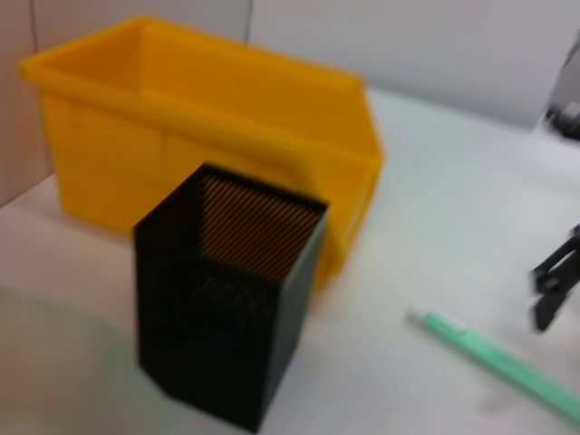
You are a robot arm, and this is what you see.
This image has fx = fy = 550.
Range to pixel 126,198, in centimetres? 37.4 centimetres
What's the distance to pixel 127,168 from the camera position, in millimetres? 356 millimetres
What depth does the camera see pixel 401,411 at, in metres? 0.314 metres
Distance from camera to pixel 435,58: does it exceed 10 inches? yep
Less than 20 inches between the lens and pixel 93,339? yep
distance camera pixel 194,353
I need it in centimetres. 26.7 centimetres
